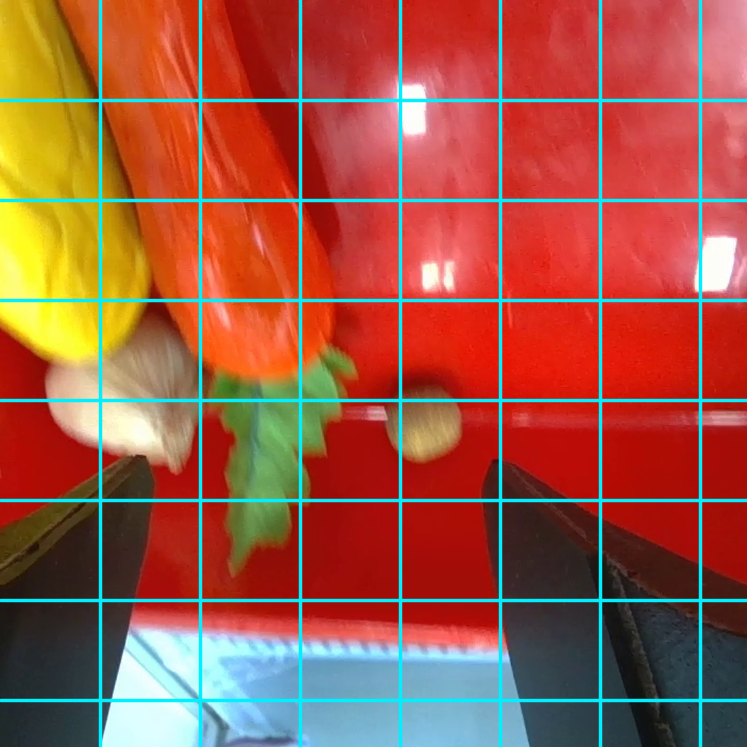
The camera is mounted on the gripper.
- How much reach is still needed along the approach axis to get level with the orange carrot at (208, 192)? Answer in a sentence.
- Looking down the gripper's axis, the fingertips are behind the orange carrot at (208, 192) by 1.7 inches.
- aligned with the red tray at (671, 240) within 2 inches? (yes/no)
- No
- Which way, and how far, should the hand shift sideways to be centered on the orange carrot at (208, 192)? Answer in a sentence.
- The left-right offset of the orange carrot at (208, 192) with respect to the end effector is 0.9 inches left.
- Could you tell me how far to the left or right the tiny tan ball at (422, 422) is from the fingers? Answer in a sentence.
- The arm's lateral step to align the jaws with the tiny tan ball at (422, 422) is 1.3 inches right.
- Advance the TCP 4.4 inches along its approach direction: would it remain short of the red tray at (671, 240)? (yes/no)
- No
